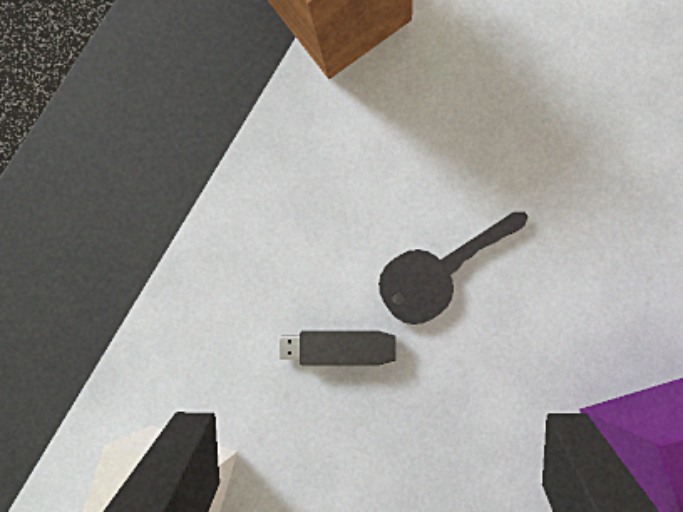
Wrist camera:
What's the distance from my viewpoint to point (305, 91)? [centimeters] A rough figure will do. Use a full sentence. Point (305, 91) sits 23 cm from the camera.
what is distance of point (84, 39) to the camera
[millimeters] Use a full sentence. Seen from the camera, point (84, 39) lies at a depth of 944 mm.
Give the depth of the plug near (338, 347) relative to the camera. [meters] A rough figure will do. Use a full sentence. The plug near (338, 347) lies at roughly 0.21 m from the camera.
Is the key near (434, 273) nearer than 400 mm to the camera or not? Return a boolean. True
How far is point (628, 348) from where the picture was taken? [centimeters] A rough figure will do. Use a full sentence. The distance between the lens and point (628, 348) is 21 cm.
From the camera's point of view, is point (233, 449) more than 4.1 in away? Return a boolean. True
